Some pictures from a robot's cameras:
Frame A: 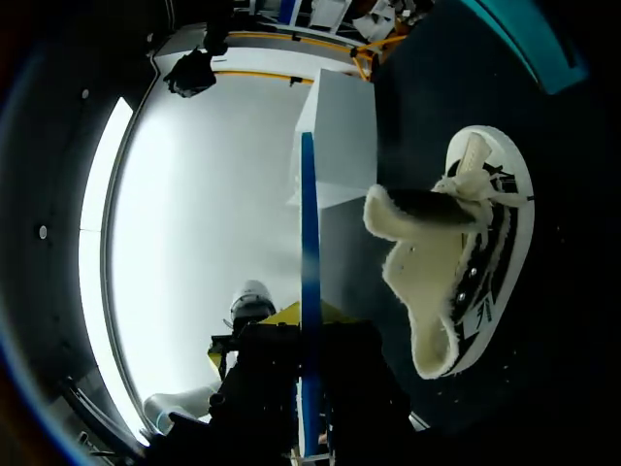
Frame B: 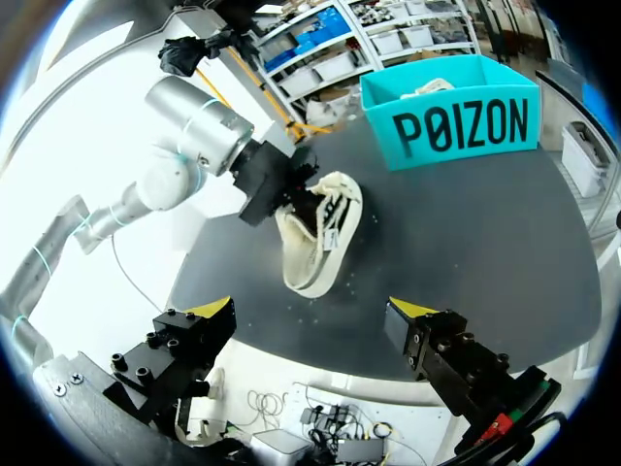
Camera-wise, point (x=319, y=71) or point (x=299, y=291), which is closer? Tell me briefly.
Point (x=299, y=291).

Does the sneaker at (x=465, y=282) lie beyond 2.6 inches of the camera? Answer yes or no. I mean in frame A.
yes

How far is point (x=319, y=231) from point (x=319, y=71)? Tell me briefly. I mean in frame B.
About 85.1 inches apart.

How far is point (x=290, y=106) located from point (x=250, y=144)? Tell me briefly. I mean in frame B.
Close to 95.3 inches.

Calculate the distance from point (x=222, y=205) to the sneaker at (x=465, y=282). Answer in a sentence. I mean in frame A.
It's about 63.1 inches.

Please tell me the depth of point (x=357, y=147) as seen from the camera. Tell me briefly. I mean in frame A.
Around 15.3 inches.

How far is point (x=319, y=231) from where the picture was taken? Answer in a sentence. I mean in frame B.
That's 12.7 inches.

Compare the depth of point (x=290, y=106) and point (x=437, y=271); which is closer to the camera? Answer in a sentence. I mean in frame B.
I'd say point (x=437, y=271).

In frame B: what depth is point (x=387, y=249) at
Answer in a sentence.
The camera is 12.6 inches from point (x=387, y=249).

